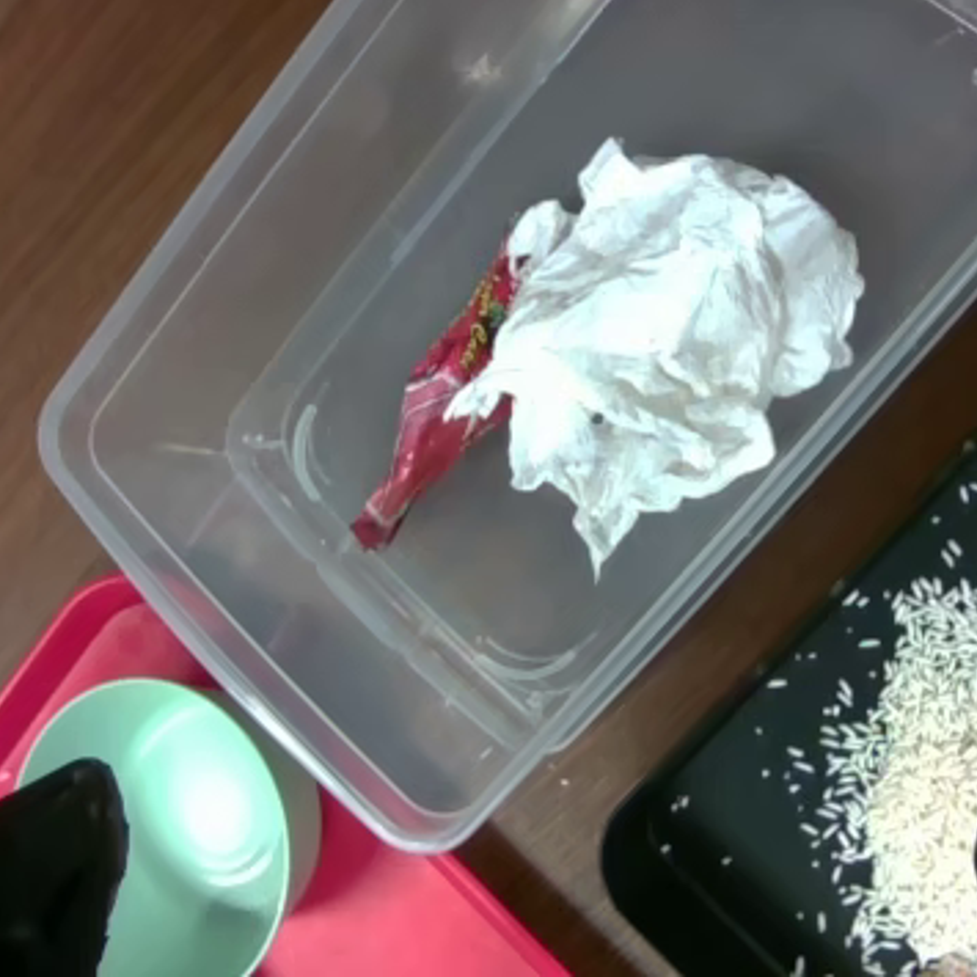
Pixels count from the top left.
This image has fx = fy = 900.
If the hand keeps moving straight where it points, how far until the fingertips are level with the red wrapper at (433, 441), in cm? Around 23.3 cm forward.
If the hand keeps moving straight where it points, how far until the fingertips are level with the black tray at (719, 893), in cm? Around 15.3 cm forward.
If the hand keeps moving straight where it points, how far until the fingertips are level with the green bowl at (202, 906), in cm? Around 17.1 cm forward.
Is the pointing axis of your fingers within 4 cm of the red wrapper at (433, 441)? no
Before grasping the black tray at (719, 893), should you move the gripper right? yes
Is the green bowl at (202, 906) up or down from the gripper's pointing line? For pointing at the green bowl at (202, 906), the required vertical shift in the gripper's own frame is down.
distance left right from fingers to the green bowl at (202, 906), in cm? From here, 13.6 cm left.
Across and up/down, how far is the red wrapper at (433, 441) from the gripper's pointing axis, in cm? Move the gripper 4.4 cm left and 5.3 cm down.
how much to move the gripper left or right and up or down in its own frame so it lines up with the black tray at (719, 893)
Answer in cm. The alignment correction needed for the black tray at (719, 893) in gripper coordinates is 5.9 cm right and 19.1 cm down.
